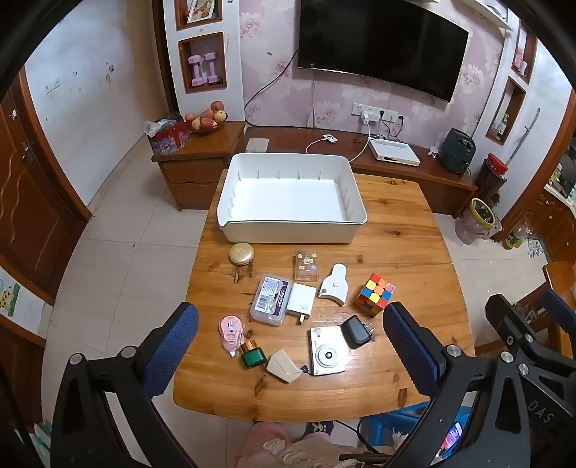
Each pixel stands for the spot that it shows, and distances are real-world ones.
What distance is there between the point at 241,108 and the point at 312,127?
1.677 ft

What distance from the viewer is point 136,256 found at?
1158mm

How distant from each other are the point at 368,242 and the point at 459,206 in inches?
54.68

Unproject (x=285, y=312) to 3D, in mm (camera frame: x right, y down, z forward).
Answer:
(-5, 126, 376)

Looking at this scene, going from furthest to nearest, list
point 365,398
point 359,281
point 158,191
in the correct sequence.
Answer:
point 158,191, point 359,281, point 365,398

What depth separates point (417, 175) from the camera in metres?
1.107

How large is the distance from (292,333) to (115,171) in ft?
6.732

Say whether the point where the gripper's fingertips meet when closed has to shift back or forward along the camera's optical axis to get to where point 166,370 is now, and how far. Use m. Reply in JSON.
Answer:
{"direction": "back", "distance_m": 0.063}

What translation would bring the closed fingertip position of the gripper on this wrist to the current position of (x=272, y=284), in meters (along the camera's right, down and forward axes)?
(-0.028, 0.043, 0.258)

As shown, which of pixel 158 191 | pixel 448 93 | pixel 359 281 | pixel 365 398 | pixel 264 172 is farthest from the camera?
pixel 158 191

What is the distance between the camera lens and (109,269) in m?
1.098

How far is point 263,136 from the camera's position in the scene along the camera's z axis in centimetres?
122.9

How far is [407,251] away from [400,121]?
132.7 cm

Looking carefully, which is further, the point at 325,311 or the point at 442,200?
the point at 442,200

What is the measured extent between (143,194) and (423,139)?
2257 millimetres

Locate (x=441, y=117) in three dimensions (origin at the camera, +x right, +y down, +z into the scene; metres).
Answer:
(1.145, -0.925, 1.171)

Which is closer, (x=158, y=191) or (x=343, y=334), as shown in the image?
(x=343, y=334)

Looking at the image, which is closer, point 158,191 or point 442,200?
point 442,200

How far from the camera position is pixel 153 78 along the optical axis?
5.115 ft

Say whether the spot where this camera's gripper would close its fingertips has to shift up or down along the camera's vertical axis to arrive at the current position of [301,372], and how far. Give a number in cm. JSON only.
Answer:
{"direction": "down", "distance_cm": 17.4}

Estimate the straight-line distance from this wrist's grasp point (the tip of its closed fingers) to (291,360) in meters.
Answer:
0.245

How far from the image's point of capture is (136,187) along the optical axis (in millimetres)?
1524

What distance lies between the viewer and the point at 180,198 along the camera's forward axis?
4.229 ft

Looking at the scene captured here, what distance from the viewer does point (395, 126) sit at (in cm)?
131.3

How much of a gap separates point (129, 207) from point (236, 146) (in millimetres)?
1048

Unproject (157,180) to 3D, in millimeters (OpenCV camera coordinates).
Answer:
(-1084, -497, 1551)

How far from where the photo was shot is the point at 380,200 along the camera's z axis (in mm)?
526
